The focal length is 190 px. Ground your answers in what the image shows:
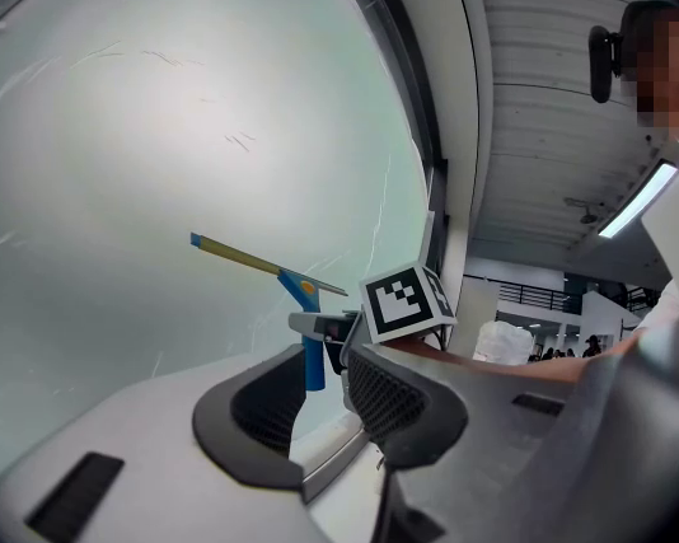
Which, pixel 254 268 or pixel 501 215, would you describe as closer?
pixel 254 268

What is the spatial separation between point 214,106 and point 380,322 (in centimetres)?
29.6

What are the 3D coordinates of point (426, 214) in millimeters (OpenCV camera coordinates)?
(636, -405, 1302)

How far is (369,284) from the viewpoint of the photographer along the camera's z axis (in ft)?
0.66

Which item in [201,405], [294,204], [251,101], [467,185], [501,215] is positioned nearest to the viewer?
[201,405]

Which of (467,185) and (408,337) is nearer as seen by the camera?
(408,337)

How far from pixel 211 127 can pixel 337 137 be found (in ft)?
0.84

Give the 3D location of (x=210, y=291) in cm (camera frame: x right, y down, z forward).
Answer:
(-15.2, 2.7, 20.1)

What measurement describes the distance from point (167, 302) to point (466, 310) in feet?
7.62

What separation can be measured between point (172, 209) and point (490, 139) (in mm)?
1931

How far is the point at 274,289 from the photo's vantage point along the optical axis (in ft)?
0.93

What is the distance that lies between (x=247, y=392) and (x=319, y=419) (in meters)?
0.63

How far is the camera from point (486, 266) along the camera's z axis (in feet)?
10.74

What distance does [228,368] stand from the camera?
0.218 ft

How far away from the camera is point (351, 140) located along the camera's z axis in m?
0.38

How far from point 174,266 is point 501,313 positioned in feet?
25.16

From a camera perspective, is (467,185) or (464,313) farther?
(464,313)

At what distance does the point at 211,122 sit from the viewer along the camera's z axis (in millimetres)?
150

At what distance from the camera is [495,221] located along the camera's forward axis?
237.1 centimetres

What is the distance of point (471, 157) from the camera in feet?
4.17

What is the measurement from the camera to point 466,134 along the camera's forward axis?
42.86 inches

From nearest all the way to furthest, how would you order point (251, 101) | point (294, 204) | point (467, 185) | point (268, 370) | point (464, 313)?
1. point (268, 370)
2. point (251, 101)
3. point (294, 204)
4. point (467, 185)
5. point (464, 313)

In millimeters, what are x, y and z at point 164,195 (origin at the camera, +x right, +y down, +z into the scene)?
(-170, -71, 136)
